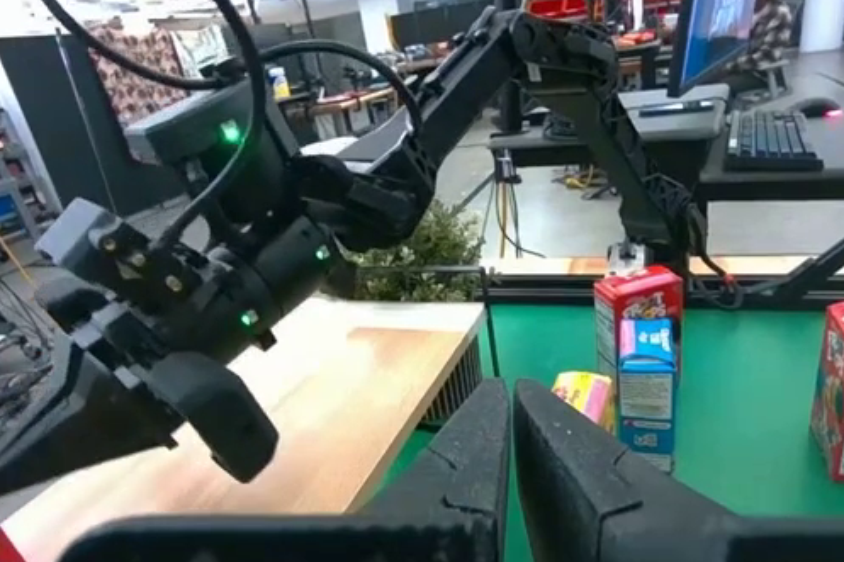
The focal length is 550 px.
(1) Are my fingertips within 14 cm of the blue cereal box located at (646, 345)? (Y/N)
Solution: N
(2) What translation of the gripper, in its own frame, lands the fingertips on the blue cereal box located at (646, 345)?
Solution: right by 13.0 cm, then down by 11.5 cm, then forward by 28.5 cm
